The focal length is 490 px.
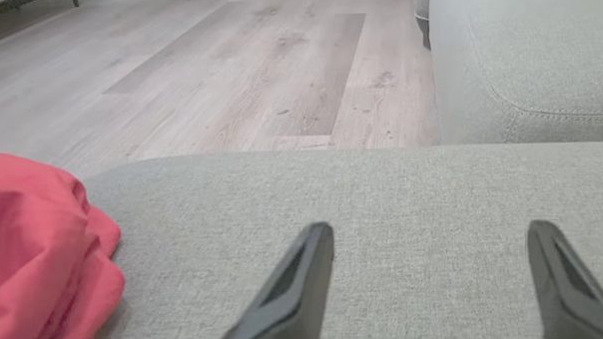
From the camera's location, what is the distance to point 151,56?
6.413 feet

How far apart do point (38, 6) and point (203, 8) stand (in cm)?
96.4

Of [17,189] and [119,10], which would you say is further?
[119,10]

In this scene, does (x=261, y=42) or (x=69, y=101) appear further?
(x=261, y=42)

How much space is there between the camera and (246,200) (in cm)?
33.2

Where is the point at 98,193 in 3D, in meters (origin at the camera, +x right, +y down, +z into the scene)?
(-0.140, 0.019, 0.392)

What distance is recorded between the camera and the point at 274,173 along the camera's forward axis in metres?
0.364

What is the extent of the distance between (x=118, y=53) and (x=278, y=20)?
641 mm

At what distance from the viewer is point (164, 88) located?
164.6cm

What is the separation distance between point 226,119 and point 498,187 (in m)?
1.152

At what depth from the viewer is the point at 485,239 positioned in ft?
0.815

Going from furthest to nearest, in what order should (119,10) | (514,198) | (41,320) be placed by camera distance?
1. (119,10)
2. (514,198)
3. (41,320)

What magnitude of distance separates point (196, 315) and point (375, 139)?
970 mm

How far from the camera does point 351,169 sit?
1.158 ft

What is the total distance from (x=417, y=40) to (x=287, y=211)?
5.452 ft

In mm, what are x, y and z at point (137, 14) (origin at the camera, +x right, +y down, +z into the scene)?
(-736, -718, 2566)

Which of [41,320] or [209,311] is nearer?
[41,320]

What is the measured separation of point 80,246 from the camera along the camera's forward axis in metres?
0.249

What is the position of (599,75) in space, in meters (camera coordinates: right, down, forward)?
(0.329, -0.110, 0.492)

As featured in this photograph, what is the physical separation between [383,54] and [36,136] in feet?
3.405

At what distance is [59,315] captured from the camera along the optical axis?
23.4 centimetres

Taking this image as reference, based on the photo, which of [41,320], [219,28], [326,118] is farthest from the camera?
[219,28]

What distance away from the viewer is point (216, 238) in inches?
11.80
